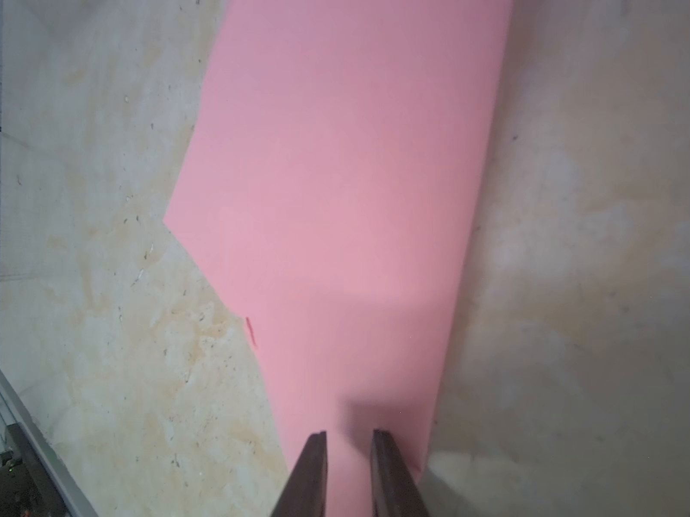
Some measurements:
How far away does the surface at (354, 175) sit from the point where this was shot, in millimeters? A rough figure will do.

approx. 97 millimetres

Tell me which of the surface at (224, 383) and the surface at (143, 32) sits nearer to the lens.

the surface at (224, 383)

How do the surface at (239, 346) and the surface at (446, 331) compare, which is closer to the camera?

the surface at (446, 331)

